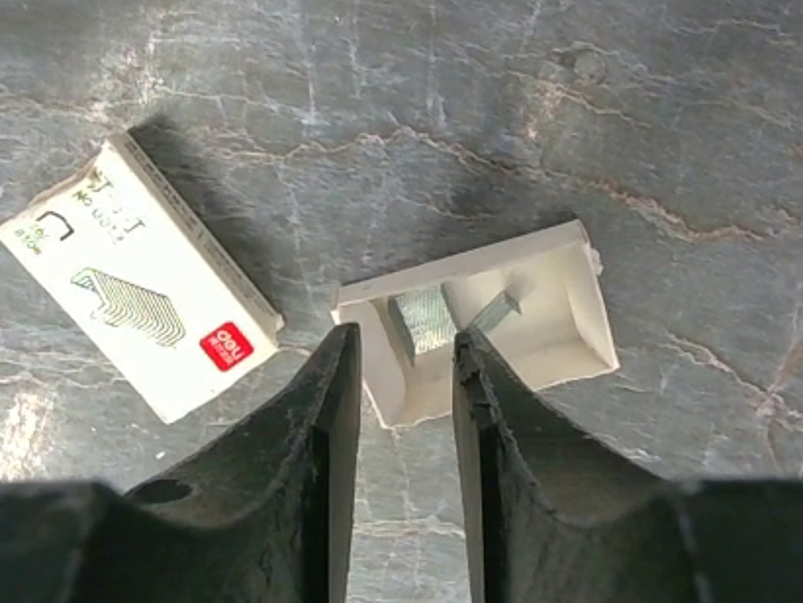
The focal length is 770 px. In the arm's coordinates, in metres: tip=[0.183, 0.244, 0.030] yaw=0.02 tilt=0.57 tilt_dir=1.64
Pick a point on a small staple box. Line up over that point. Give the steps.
Small staple box: at (136, 302)
Spot straight below the gripper: (407, 313)
Error right in the picture ≈ -0.054 m
Error up in the picture ≈ 0.007 m
Picture right, in the arm's axes = (cos(yaw), sin(yaw)) = (cos(0.02), sin(0.02)) = (1.000, 0.020)
Picture up, in the arm's axes = (-sin(yaw), cos(yaw)) = (-0.020, 1.000)
Move = error right × picture right + error up × picture up = -0.054 × (1.000, 0.020) + 0.007 × (-0.020, 1.000) = (-0.054, 0.006) m
New position = tip + move = (0.183, 0.244) + (-0.054, 0.006) = (0.129, 0.250) m
Distance to move = √((-0.054)² + 0.006²) = 0.054 m
Lined up to begin with (within 0.02 m)? 0.054 ≥ 0.02, so no
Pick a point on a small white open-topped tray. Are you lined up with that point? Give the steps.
Small white open-topped tray: at (527, 312)
Spot straight below the gripper: (407, 313)
Error right in the picture ≈ 0.025 m
Error up in the picture ≈ 0.000 m
Picture right, in the arm's axes = (cos(yaw), sin(yaw)) = (cos(0.02), sin(0.02)) = (1.000, 0.020)
Picture up, in the arm's axes = (-sin(yaw), cos(yaw)) = (-0.020, 1.000)
Move = error right × picture right + error up × picture up = 0.025 × (1.000, 0.020) + 0.000 × (-0.020, 1.000) = (0.025, 0.001) m
New position = tip + move = (0.183, 0.244) + (0.025, 0.001) = (0.208, 0.245) m
Distance to move = √(0.025² + 0.001²) = 0.025 m
Lined up (within 0.02 m)? 0.025 ≥ 0.02, so no
